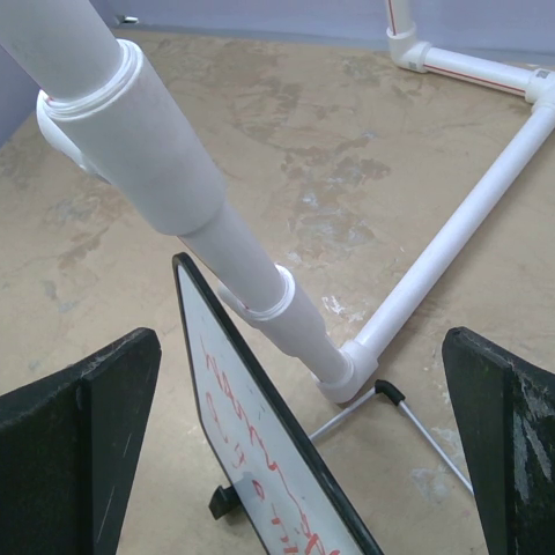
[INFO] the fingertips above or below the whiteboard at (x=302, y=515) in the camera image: above
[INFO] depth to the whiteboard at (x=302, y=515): 233 mm
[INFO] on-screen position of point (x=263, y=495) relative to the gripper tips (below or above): below
